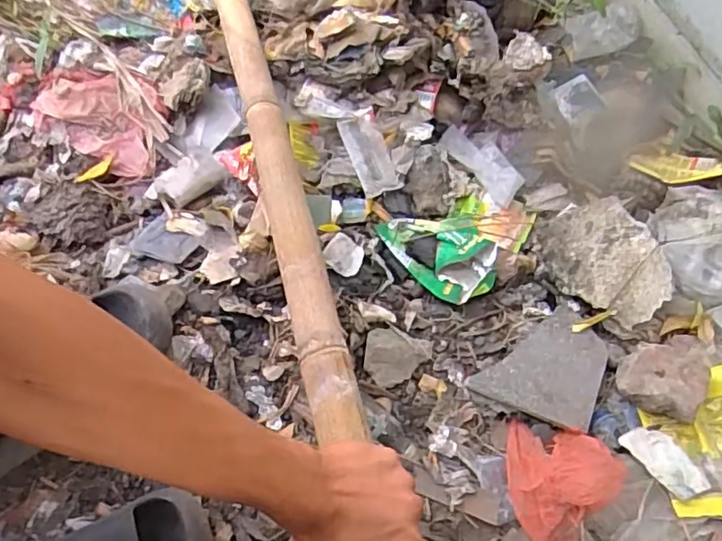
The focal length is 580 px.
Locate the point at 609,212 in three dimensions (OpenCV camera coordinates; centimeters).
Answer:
(29.5, -6.9, 68.6)

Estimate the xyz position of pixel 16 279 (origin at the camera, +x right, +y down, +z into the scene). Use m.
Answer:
(-0.170, 0.004, 0.291)

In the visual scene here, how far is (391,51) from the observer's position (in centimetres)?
76.4

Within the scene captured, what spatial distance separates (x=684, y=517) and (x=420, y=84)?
0.599 m

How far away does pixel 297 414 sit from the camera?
2.006 feet

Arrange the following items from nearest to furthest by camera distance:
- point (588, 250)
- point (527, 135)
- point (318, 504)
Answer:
point (318, 504) → point (588, 250) → point (527, 135)

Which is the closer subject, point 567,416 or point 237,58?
point 567,416

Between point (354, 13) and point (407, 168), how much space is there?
218 mm

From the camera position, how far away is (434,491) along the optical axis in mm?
570

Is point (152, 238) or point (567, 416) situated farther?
point (152, 238)

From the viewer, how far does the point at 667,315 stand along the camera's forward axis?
0.682 metres

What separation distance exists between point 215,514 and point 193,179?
1.306 ft

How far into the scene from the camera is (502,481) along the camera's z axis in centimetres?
57.9

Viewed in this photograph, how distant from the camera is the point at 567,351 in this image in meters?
0.648

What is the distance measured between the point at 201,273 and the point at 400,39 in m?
0.401

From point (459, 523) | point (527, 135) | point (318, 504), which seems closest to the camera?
point (318, 504)

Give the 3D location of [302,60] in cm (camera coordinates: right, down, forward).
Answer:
(-8.0, -28.7, 79.8)

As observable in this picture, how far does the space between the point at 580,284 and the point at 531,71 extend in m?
0.342

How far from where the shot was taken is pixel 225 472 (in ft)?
1.226

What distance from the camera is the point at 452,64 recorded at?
77.8 centimetres

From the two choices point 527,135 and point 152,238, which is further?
point 527,135

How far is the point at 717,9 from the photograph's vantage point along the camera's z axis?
745mm

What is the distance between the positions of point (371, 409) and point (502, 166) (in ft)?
1.222
